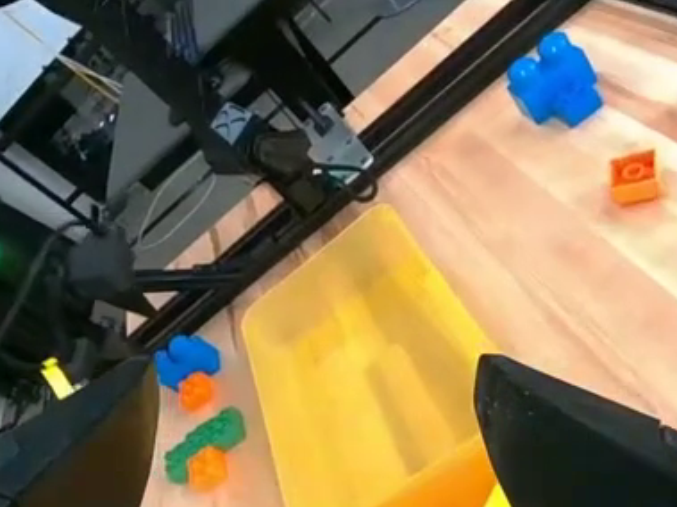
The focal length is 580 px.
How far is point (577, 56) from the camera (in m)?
0.506
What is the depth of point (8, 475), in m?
0.063
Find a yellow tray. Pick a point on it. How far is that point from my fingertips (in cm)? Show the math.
Where the fingertips would meet: at (326, 378), depth ≈ 10.9 cm
Yellow tray: at (367, 341), depth ≈ 54.8 cm
Forward = object depth − fingertip depth = 54.8 − 10.9 = 43.9 cm
Right of the fingertips ≈ 8.1 cm
Down from the fingertips ≈ 4.0 cm
Straight-line distance = √(forward² + right² + down²) = √(43.9² + 8.1² + 4.0²) = 44.8 cm
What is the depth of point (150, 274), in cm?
70.4
